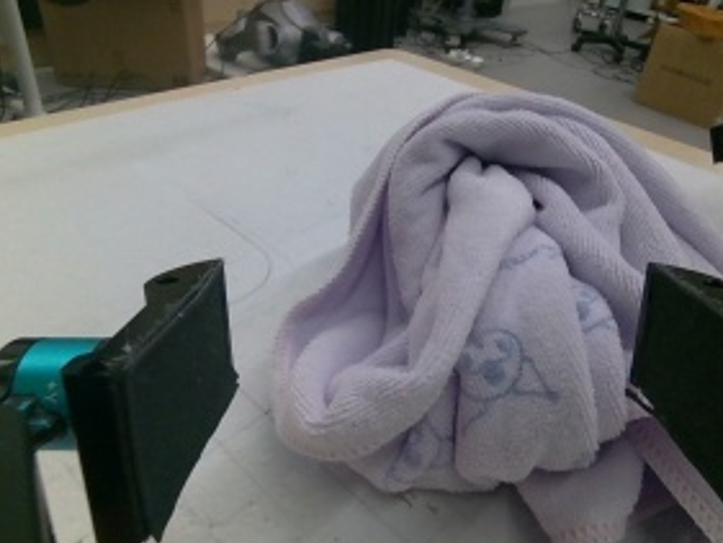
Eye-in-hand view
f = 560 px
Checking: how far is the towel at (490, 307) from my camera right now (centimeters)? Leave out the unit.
16
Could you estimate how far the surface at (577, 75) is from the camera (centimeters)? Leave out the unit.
284
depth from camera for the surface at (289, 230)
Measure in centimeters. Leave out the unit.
30
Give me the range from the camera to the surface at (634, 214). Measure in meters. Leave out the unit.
0.19
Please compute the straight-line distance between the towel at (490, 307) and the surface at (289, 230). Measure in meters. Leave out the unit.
0.16
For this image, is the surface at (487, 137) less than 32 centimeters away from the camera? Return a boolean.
true
